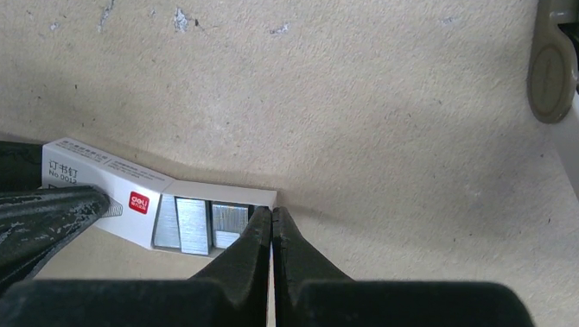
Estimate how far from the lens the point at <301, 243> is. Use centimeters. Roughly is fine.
10 centimeters
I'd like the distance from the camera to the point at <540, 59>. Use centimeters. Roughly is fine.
12 centimeters
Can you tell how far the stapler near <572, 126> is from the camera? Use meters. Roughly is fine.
0.10 meters
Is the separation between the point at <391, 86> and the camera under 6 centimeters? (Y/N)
N
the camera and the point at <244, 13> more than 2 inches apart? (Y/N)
Y
